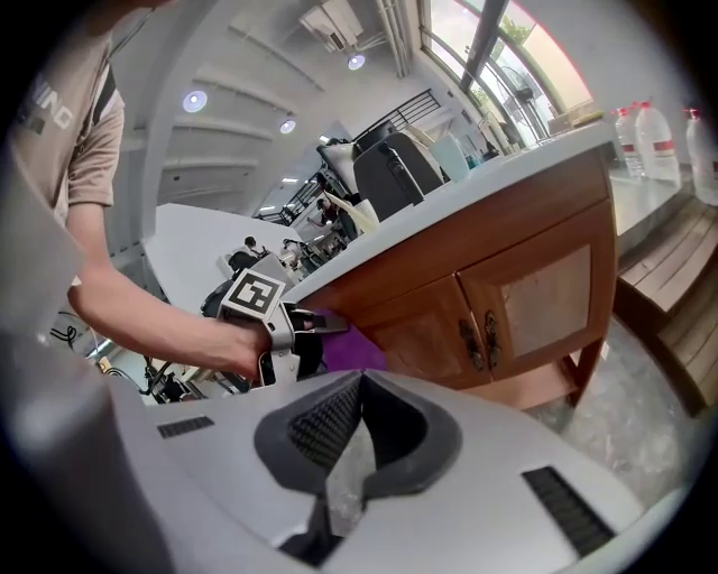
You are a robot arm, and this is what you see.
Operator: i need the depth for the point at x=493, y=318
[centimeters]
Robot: About 23.2 centimeters from the camera.
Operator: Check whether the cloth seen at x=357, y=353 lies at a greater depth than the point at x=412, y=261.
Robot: yes
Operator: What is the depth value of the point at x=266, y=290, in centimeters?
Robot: Estimated at 21.1 centimeters.
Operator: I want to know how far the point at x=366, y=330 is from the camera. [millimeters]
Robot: 322 millimeters or so.
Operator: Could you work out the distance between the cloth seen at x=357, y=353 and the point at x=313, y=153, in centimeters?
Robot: 717.6 centimeters
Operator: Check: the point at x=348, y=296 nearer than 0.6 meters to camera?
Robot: yes
